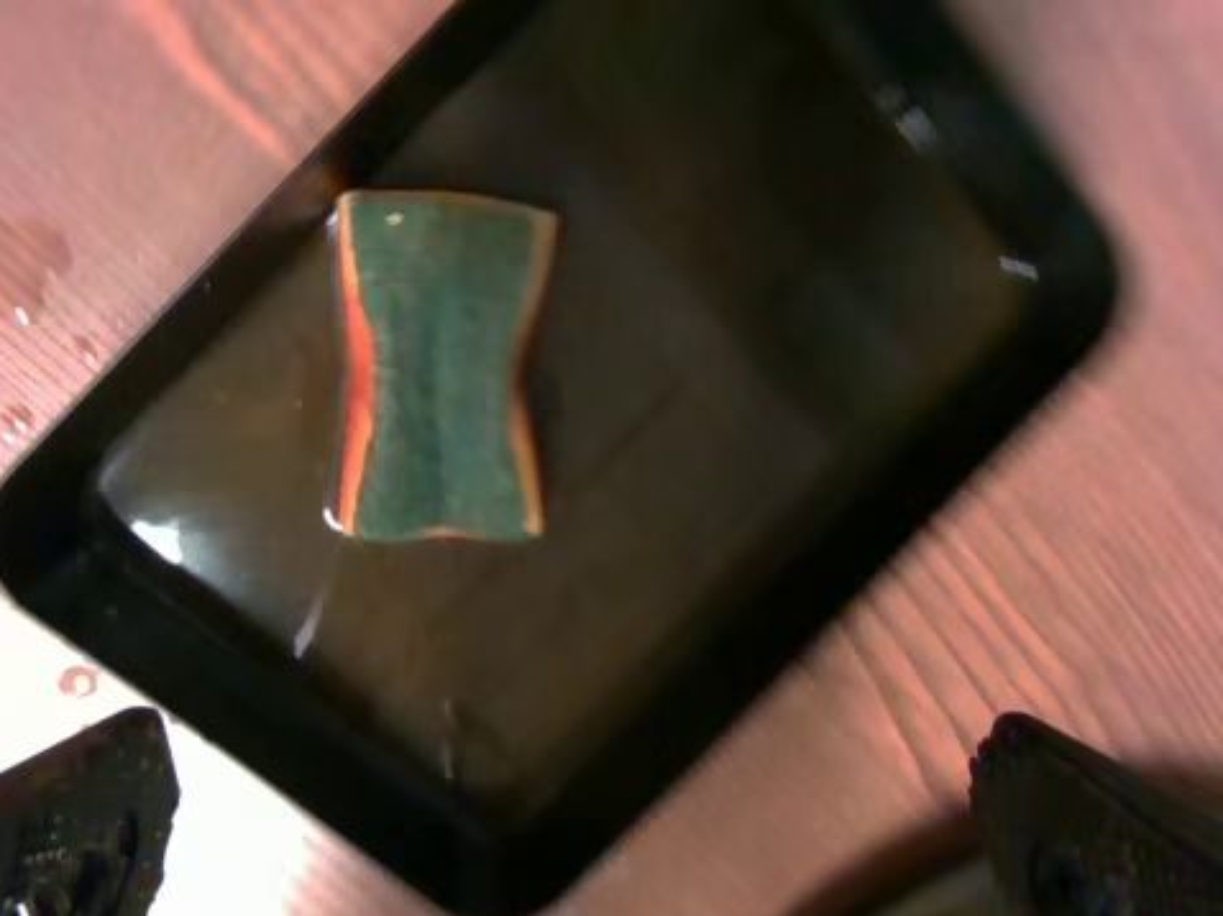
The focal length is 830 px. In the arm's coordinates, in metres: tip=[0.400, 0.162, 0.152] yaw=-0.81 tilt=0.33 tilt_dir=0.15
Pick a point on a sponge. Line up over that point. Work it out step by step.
Sponge: at (441, 367)
Spot straight below the gripper: (474, 495)
Gap right in the image ≈ -0.009 m
Gap up in the image ≈ 0.034 m
Image right, in the arm's axes = (cos(yaw), sin(yaw)) = (cos(-0.81), sin(-0.81)) = (0.689, -0.724)
Image up, in the arm's axes = (-sin(yaw), cos(yaw)) = (0.724, 0.689)
Move = gap right × image right + gap up × image up = -0.009 × (0.689, -0.724) + 0.034 × (0.724, 0.689) = (0.018, 0.030) m
Target = tip + move = (0.400, 0.162) + (0.018, 0.030) = (0.418, 0.192) m
Length of the move = √(0.018² + 0.030²) = 0.035 m
Lined up to begin with (within 0.02 m)? 0.035 ≥ 0.02, so no
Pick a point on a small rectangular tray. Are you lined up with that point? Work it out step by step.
Small rectangular tray: at (873, 487)
Spot straight below the gripper: (474, 495)
Gap right in the image ≈ 0.131 m
Gap up in the image ≈ -0.006 m
Image right, in the arm's axes = (cos(yaw), sin(yaw)) = (cos(-0.81), sin(-0.81)) = (0.689, -0.724)
Image up, in the arm's axes = (-sin(yaw), cos(yaw)) = (0.724, 0.689)
Move = gap right × image right + gap up × image up = 0.131 × (0.689, -0.724) + (-0.006) × (0.724, 0.689) = (0.086, -0.099) m
Target = tip + move = (0.400, 0.162) + (0.086, -0.099) = (0.486, 0.063) m
Length of the move = √(0.086² + (-0.099)²) = 0.131 m
Lined up (within 0.02 m)? 0.131 ≥ 0.02, so no
